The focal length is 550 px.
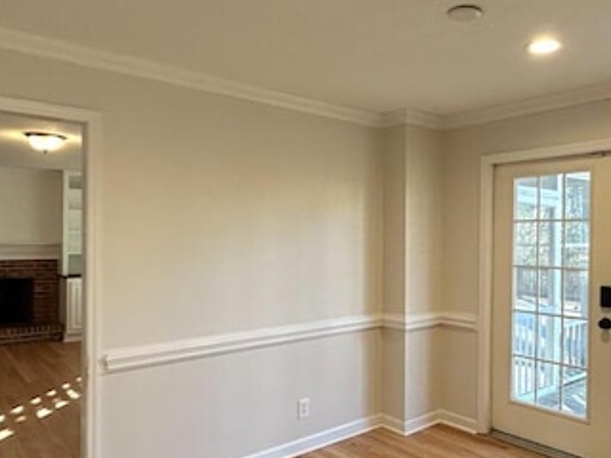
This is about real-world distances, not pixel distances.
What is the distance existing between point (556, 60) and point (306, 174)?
1.72 m

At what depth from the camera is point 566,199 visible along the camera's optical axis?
11.2ft

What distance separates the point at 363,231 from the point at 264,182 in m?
0.92

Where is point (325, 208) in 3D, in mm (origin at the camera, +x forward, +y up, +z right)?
(3847, 137, 164)

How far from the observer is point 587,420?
3255mm

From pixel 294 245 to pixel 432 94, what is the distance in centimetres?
134

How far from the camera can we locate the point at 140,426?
305 cm

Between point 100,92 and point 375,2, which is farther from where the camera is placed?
point 100,92

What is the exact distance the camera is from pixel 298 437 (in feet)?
12.0

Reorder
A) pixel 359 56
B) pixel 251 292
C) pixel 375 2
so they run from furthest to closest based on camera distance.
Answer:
pixel 251 292, pixel 359 56, pixel 375 2

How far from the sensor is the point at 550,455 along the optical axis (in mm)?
3409

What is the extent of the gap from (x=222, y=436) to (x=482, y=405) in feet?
6.09

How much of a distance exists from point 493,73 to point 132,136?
6.57 feet

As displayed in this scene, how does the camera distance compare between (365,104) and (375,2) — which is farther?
(365,104)

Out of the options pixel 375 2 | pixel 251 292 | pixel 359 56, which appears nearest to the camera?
pixel 375 2

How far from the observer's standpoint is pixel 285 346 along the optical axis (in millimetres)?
3635

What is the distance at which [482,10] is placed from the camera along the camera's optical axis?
7.12 feet

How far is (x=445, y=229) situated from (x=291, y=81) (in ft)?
5.61

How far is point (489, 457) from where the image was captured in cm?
345

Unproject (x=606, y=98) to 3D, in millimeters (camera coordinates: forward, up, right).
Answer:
(3143, 794, 1834)

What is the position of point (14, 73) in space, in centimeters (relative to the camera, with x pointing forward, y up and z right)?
(274, 71, -132)

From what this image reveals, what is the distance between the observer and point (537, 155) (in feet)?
11.5

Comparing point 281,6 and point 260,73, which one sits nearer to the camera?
point 281,6
